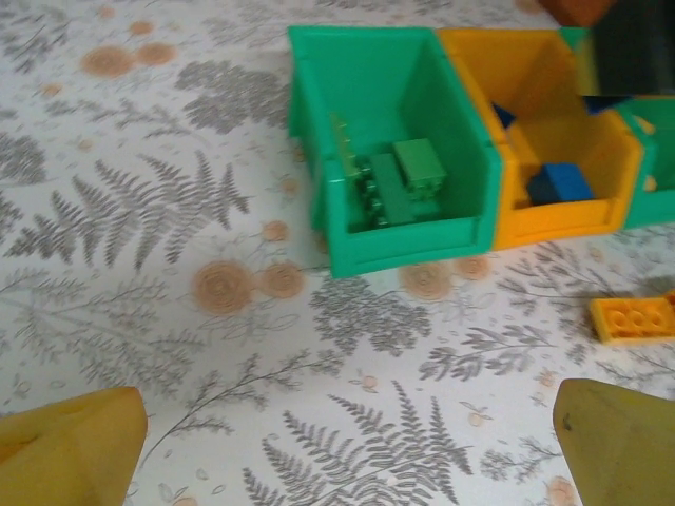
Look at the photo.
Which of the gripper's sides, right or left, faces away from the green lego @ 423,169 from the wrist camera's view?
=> Left
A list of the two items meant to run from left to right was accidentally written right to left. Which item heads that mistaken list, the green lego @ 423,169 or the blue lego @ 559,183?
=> The blue lego
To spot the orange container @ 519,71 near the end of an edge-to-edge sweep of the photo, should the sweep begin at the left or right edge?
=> Left
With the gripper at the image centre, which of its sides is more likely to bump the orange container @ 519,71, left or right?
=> Right
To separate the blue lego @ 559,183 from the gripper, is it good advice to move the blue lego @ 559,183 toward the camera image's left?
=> No
